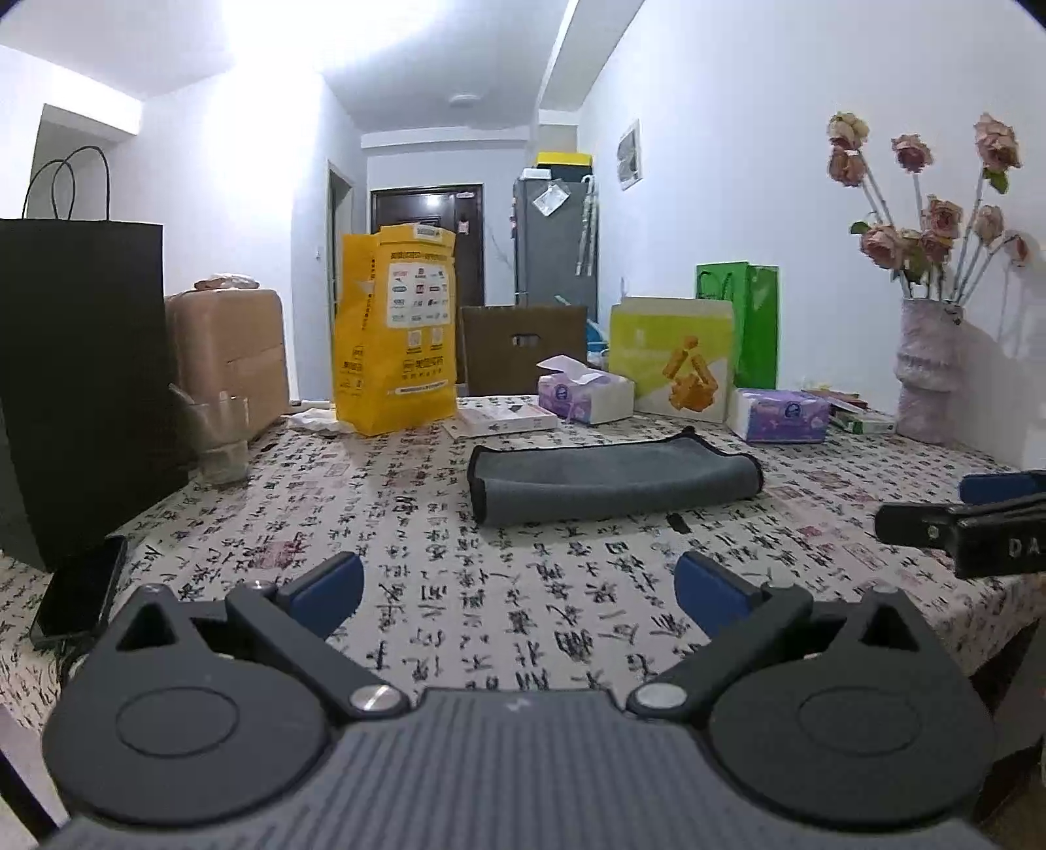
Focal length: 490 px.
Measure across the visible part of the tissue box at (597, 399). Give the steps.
Physical span ~ 16.1 cm
Opposite edges: (540, 378), (632, 412)
Apparent span = sqrt((632 - 540)**2 + (412 - 378)**2) = 98 px
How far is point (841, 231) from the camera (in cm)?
89.2
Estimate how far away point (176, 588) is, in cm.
28.9
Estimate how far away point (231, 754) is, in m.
0.041
